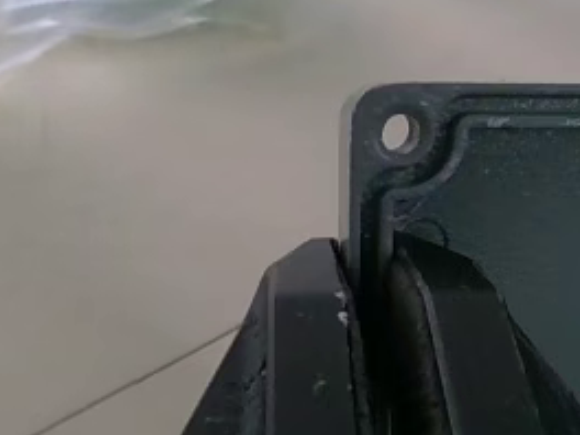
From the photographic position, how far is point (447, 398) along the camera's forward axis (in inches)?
2.57

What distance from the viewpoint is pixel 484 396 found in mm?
65

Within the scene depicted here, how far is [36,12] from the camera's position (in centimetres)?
39.0

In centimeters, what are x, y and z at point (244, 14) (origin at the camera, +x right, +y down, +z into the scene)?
(-2.4, -11.0, 46.6)

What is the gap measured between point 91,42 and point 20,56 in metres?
0.04

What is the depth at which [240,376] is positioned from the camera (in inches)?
2.84

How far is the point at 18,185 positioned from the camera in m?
0.34

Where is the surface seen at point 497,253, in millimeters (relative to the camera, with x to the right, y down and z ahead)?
(25, 4, 103)

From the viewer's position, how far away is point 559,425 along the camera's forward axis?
65 millimetres

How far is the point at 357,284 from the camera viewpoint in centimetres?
8.9

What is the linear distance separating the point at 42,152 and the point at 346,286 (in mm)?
297

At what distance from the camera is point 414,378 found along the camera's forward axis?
0.07 metres

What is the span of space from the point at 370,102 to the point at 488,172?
2.1 centimetres

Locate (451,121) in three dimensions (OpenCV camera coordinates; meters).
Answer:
(0.017, -0.010, 0.090)

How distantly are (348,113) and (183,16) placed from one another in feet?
1.19

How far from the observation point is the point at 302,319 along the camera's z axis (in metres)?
0.07

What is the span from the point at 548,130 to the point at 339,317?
0.04 m
